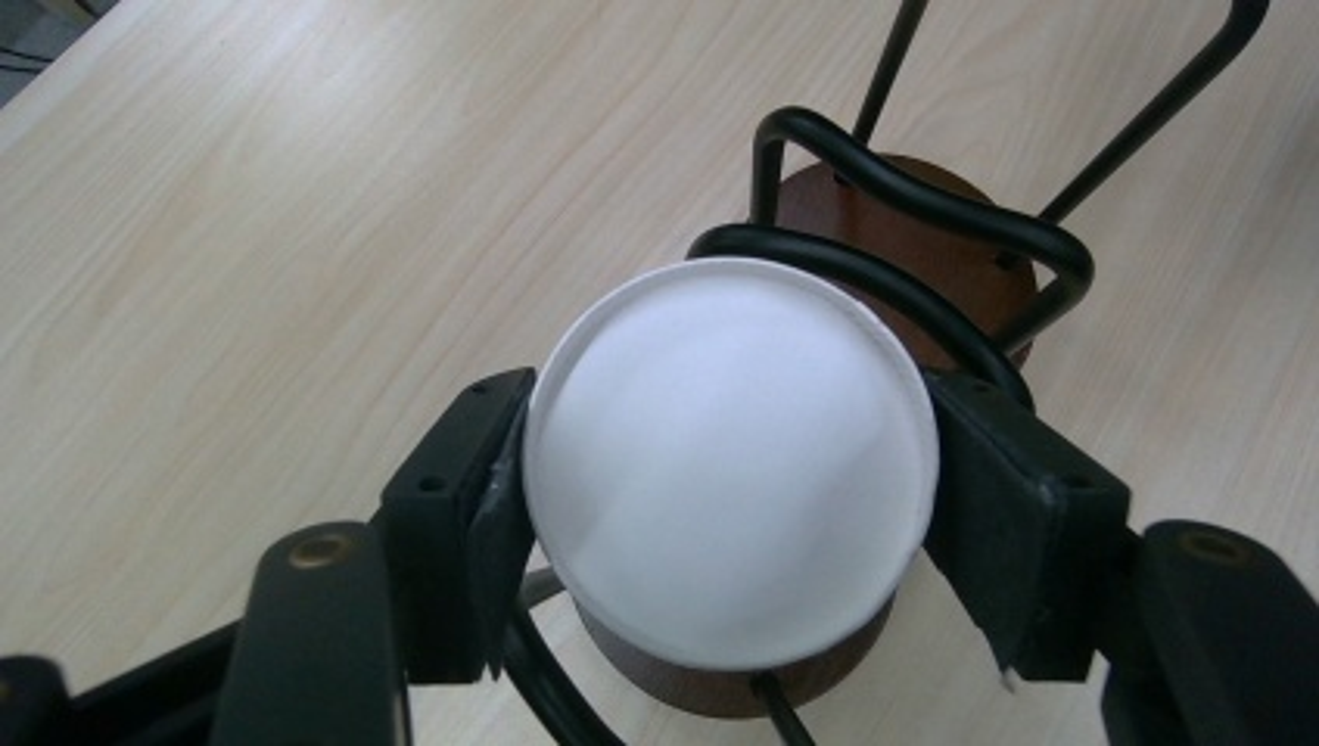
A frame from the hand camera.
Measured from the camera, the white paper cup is 8.6cm away.
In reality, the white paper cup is 5.1cm wide.
